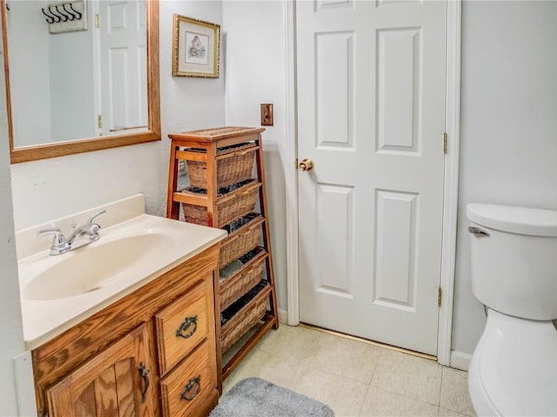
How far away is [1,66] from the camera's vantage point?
0.91 meters

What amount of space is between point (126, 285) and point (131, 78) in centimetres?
97

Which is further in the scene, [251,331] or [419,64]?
[251,331]

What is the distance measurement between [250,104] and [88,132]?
94cm

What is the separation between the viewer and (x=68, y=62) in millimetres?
1661

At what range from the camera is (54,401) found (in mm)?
1166

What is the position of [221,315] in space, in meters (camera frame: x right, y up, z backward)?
(-0.27, -0.51, -2.19)

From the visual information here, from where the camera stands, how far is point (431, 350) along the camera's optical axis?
226 cm

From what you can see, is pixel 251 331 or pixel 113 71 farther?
pixel 251 331

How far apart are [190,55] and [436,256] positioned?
4.91 feet

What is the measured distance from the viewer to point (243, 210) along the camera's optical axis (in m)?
2.21

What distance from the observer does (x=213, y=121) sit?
2.46 m

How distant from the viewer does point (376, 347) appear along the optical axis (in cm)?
237

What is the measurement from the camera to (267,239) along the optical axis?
8.03ft

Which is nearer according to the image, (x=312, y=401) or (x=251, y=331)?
(x=312, y=401)

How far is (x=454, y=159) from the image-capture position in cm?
200

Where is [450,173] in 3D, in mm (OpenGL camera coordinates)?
(758, 156, -2019)

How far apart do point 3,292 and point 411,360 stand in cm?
187

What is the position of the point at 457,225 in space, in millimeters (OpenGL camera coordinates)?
(804, -75, -2061)

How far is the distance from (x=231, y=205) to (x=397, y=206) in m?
0.79

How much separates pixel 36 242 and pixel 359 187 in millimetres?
1413
